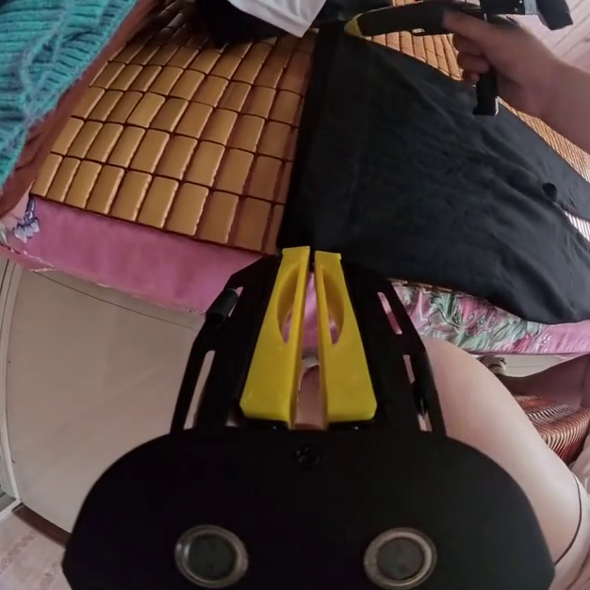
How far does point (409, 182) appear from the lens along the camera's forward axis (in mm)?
228

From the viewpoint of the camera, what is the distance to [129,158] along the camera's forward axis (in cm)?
18.4

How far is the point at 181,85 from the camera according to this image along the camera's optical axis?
0.197m

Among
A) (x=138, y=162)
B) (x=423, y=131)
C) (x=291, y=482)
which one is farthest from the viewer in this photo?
(x=423, y=131)

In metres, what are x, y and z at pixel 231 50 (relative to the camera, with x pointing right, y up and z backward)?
(-0.081, 0.272, -0.214)

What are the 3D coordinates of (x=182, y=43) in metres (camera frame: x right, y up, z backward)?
(-0.142, 0.281, -0.201)

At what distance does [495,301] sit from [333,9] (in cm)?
40.0

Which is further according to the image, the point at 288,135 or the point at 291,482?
the point at 288,135

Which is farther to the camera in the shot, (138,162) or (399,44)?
(399,44)

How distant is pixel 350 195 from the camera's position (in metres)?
0.213

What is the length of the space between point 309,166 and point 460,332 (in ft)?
0.762

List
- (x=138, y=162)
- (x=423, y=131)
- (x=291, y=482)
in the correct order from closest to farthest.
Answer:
1. (x=291, y=482)
2. (x=138, y=162)
3. (x=423, y=131)

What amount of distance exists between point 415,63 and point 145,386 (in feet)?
3.040

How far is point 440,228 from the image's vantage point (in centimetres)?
23.1

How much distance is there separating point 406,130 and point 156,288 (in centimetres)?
29.8

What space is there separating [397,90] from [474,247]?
0.686ft

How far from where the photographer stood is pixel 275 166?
209mm

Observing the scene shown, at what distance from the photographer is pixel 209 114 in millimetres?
203

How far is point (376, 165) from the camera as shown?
0.223m

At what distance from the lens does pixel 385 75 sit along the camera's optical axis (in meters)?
0.238

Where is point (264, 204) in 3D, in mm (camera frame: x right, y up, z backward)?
(-26, 72, -204)

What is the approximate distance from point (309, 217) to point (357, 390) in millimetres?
159
